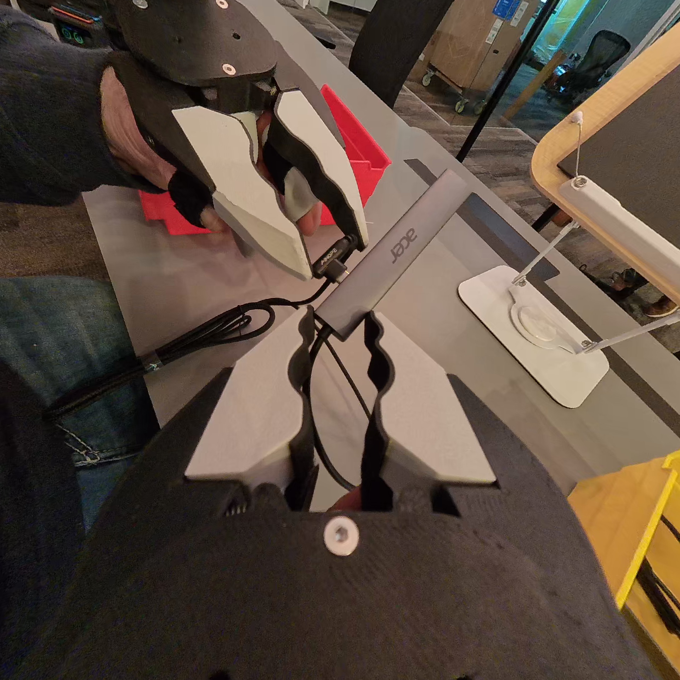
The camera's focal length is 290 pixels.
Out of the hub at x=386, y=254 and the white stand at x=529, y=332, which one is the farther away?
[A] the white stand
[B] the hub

A

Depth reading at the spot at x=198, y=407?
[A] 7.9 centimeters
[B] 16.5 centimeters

A

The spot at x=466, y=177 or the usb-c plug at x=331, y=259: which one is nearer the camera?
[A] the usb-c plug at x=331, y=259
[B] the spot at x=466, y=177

A

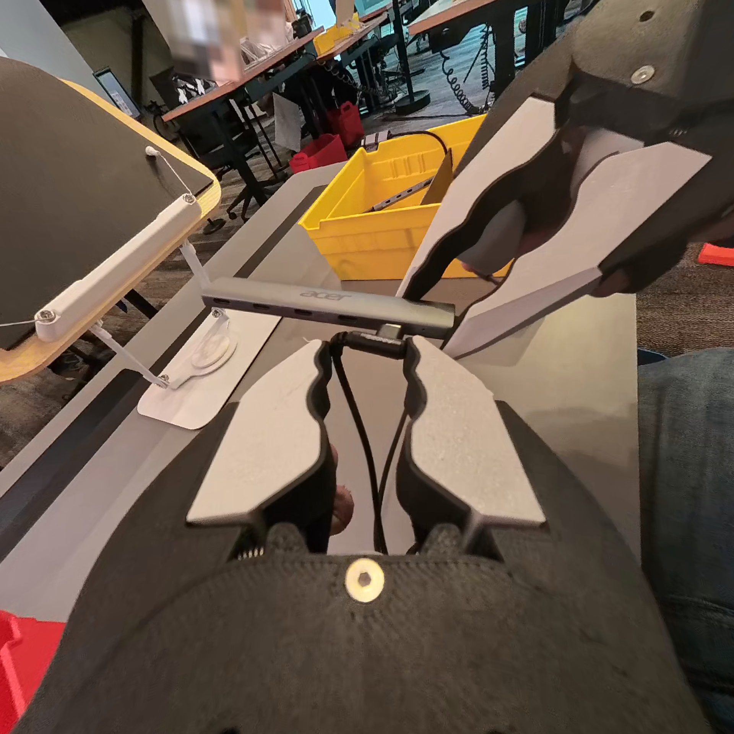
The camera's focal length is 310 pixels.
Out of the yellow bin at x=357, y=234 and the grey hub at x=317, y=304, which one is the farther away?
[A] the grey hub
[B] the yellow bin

B

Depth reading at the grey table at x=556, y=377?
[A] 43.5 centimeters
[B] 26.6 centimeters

B

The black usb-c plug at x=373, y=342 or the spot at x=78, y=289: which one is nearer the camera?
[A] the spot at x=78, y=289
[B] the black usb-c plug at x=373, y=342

B

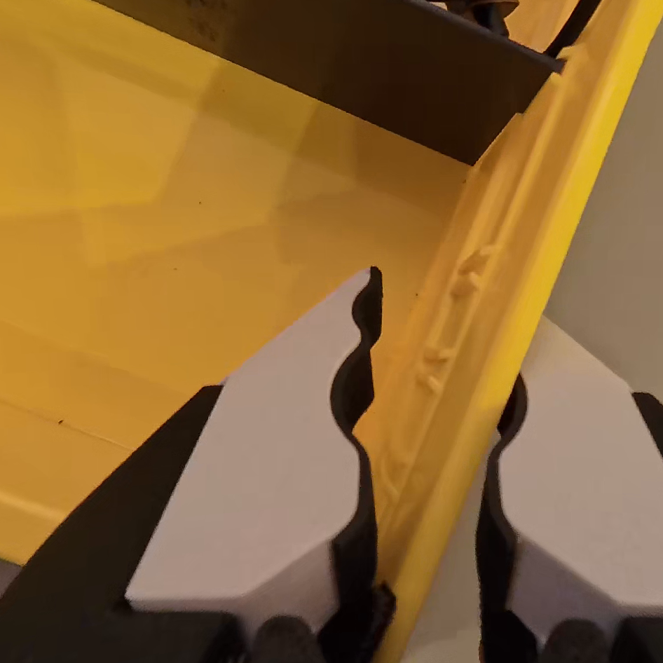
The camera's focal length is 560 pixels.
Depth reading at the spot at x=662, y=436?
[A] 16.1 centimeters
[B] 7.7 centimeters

B

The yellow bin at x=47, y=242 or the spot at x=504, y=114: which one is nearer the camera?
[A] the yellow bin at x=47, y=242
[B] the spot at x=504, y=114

B

